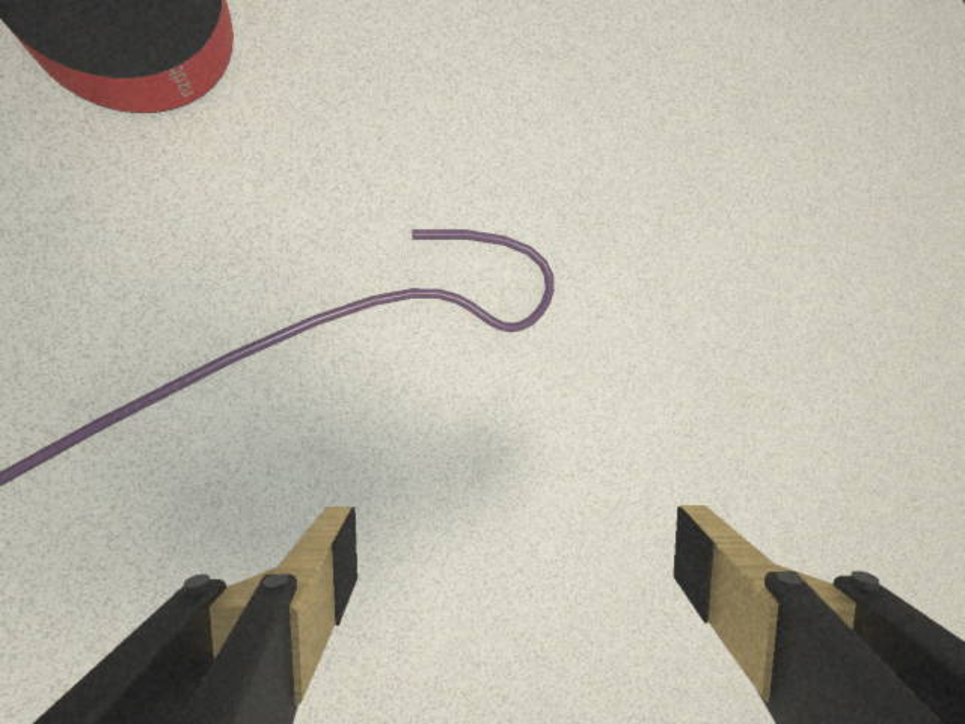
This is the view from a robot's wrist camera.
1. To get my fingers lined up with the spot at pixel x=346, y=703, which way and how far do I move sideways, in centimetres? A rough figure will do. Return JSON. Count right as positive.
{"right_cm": -7}
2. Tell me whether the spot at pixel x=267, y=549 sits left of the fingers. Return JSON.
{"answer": true}
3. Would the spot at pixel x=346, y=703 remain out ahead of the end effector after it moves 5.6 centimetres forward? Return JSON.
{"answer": true}
